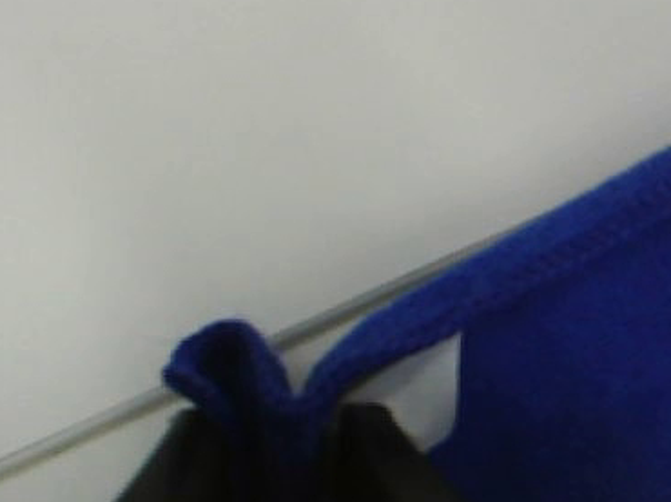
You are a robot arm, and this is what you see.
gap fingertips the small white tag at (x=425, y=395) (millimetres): 37
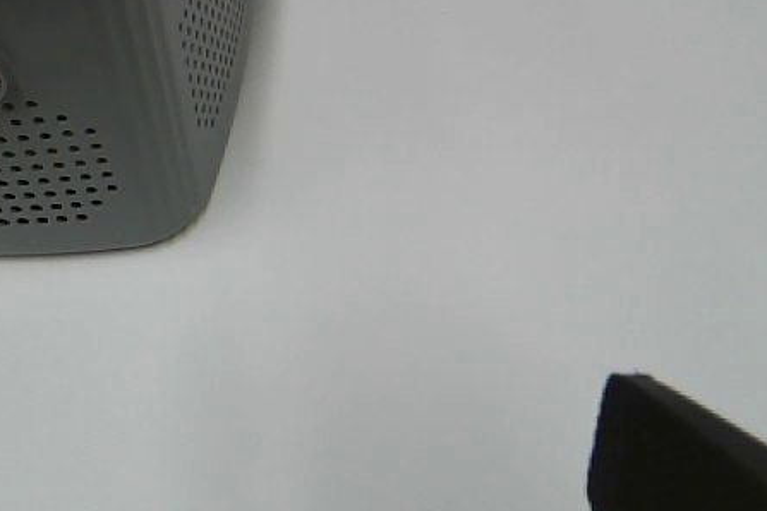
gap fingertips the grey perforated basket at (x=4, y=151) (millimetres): 305
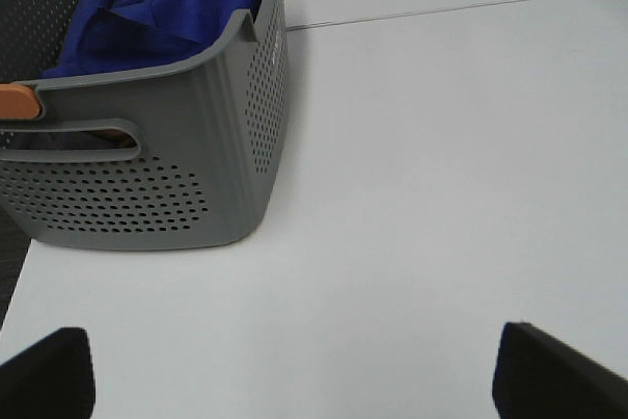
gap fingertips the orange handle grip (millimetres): 293
